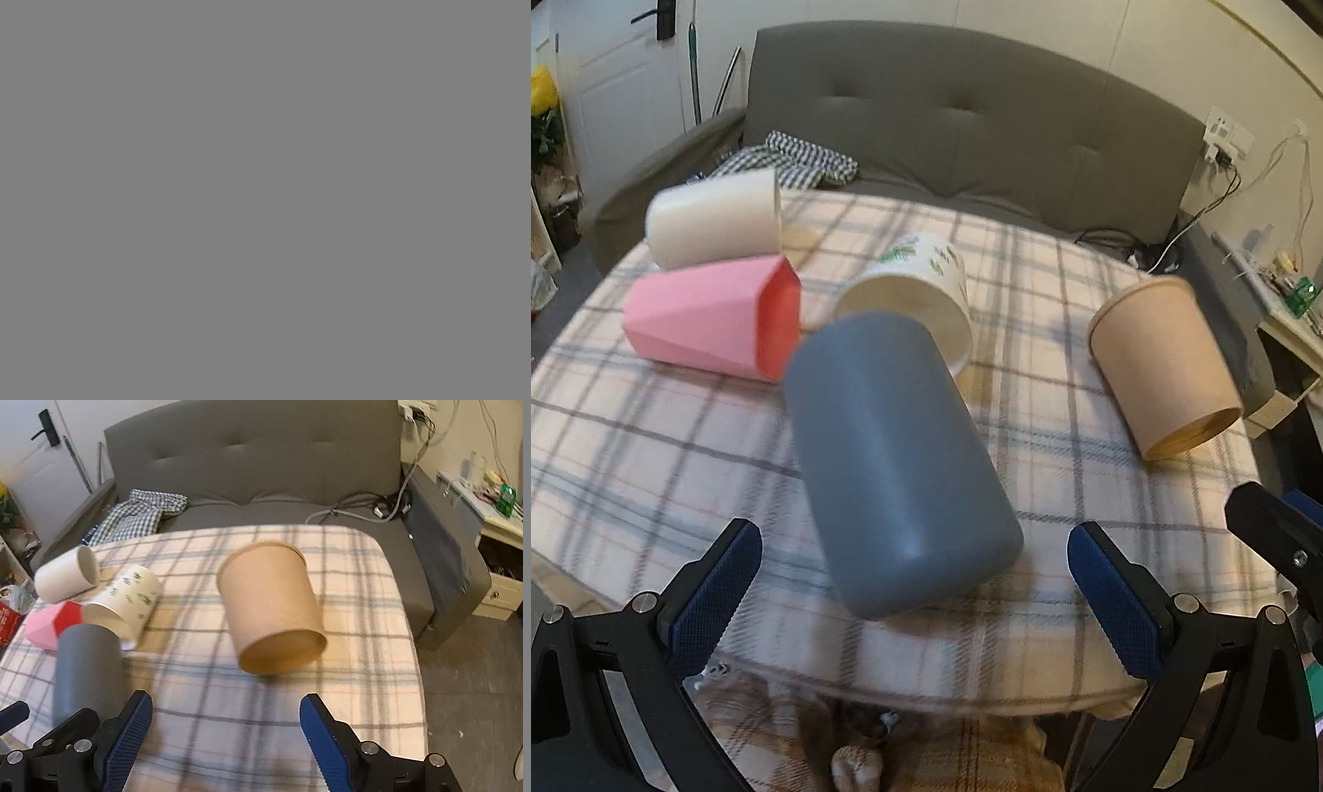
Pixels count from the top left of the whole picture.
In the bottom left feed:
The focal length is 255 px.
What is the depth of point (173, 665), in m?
0.250
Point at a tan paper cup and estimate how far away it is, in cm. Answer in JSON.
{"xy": [270, 608], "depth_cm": 17.6}
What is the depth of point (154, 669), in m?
0.252
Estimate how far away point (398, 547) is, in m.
0.582
